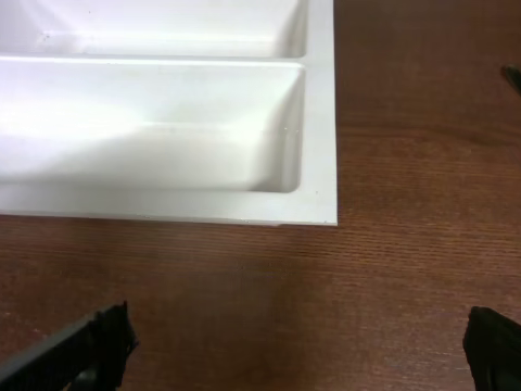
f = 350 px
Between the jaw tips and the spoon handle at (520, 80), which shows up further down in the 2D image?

The jaw tips

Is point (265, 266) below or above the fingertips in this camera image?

Above

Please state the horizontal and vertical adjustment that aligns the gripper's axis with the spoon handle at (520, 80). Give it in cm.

Right: 18.0 centimeters; up: 3.8 centimeters

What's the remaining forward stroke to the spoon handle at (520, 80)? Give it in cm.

22.2 centimeters

